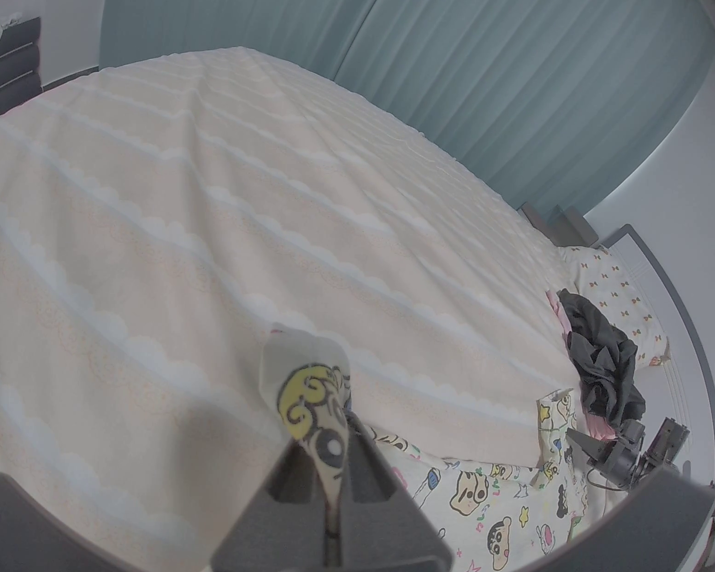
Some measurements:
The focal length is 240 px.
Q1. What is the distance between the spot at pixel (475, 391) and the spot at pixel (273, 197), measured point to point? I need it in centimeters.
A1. 28.3 cm

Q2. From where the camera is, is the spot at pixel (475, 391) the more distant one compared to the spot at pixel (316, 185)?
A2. No

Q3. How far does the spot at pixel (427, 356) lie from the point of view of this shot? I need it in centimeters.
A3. 21.2 cm

